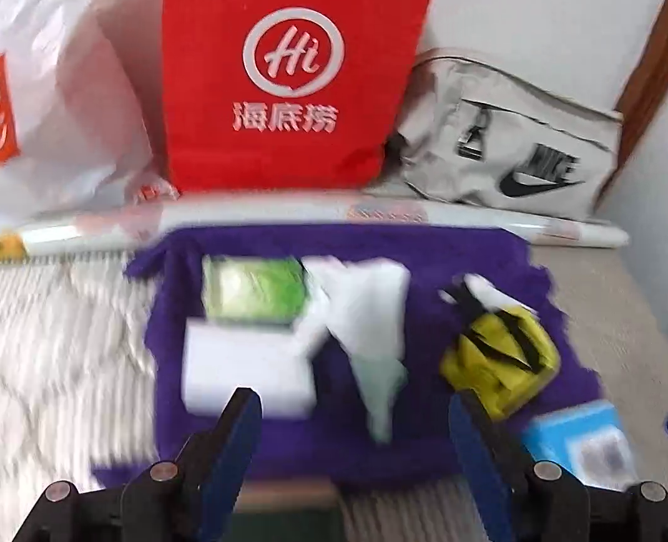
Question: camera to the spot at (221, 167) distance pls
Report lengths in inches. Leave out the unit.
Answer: 14.3

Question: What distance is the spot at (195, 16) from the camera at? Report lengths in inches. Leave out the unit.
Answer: 9.6

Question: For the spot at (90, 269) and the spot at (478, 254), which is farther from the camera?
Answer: spot at (478, 254)

